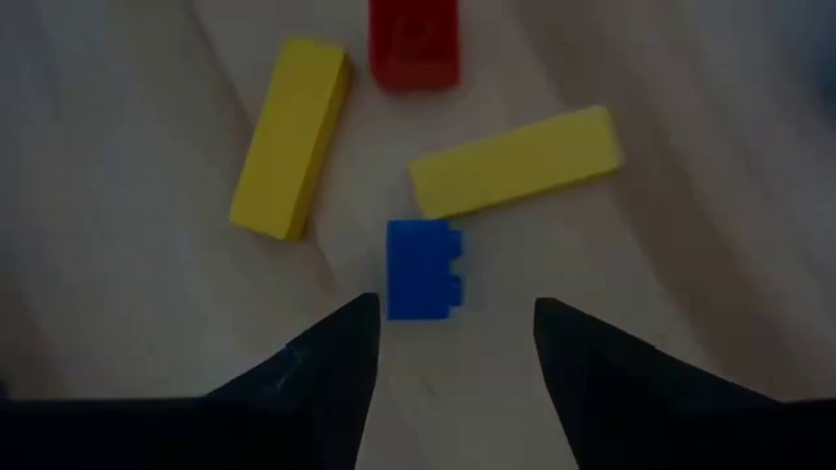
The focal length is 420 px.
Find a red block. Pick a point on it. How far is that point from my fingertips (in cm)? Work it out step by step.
Where the fingertips would meet: pixel (464, 308), depth ≈ 10.9 cm
Red block: pixel (412, 42), depth ≈ 14.7 cm
Ahead = object depth - fingertip depth = 14.7 - 10.9 = 3.8 cm
Right of the fingertips ≈ -1.4 cm
Down from the fingertips ≈ -8.6 cm
Total distance = √(ahead² + right² + down²) = √(3.8² + (-1.4)² + (-8.6)²) = 9.5 cm
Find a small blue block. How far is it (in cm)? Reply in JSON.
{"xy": [423, 266], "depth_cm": 13.4}
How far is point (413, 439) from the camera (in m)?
0.16
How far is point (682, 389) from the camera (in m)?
0.06
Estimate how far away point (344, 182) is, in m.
0.17
